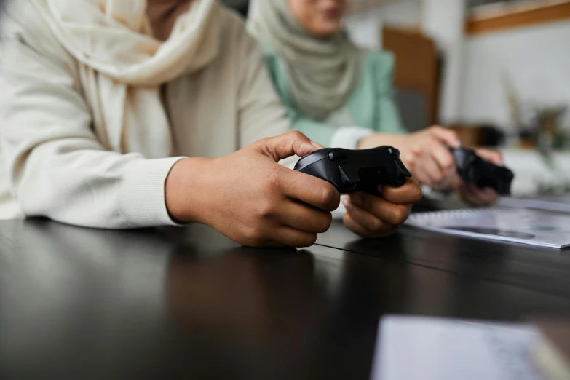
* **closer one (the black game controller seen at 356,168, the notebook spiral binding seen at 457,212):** the black game controller
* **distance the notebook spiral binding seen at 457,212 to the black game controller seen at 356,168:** 39.5 cm
